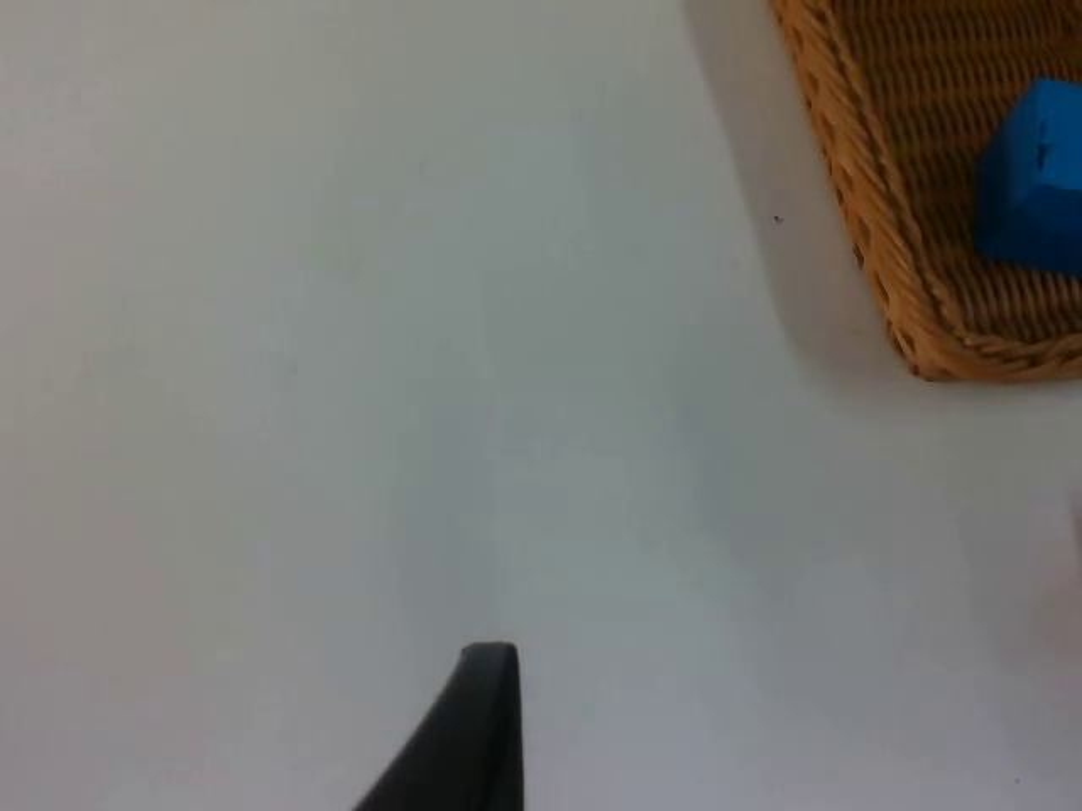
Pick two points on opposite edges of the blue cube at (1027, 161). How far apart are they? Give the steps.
Actual size ≈ 7.0 cm
Endpoints: (1027, 87), (1027, 267)
Size in the image = 267 − 87 = 180 px
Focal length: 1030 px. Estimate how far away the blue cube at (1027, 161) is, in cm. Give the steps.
Depth = focal length × actual size / size in the image = 1030 × 7.0 / 180 = 40.1 cm
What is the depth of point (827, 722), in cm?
36.5
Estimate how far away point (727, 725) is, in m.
0.362
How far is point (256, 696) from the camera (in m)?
0.353
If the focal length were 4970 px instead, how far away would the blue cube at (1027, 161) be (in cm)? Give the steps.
Depth = focal length × actual size / size in the image = 4970 × 7.0 / 180 = 193.3 cm
